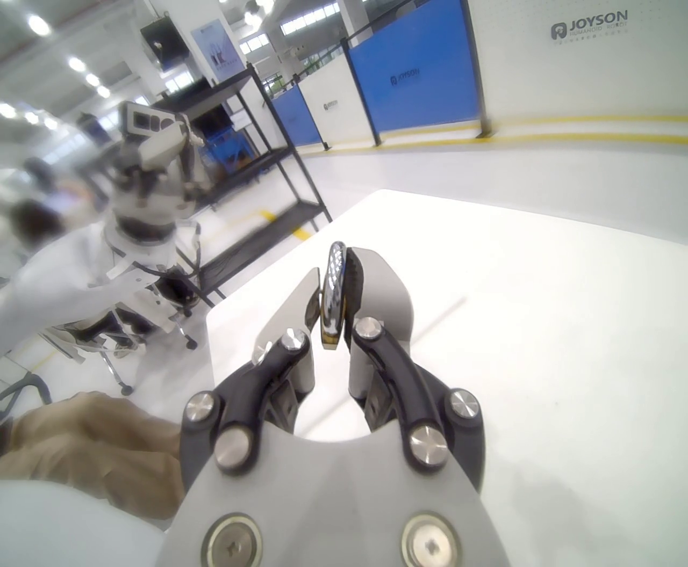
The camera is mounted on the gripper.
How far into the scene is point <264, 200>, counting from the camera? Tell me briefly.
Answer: The scene depth at point <264, 200> is 3.3 meters.
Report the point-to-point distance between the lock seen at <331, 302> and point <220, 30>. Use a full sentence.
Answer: The real-world distance between the lock seen at <331, 302> and point <220, 30> is approximately 3.0 meters.
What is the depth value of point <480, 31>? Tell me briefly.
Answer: The camera sees point <480, 31> at a depth of 1.6 meters.
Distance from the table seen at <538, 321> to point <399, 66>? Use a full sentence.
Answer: The distance separating point <399, 66> and the table seen at <538, 321> is roughly 2.7 meters.
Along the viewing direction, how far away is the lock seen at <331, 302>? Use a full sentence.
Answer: The lock seen at <331, 302> is at a depth of 0.1 meters.
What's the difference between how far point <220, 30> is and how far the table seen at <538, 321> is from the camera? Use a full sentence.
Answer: The additional distance from the camera to point <220, 30>, beyond the table seen at <538, 321>, is 1.7 meters.
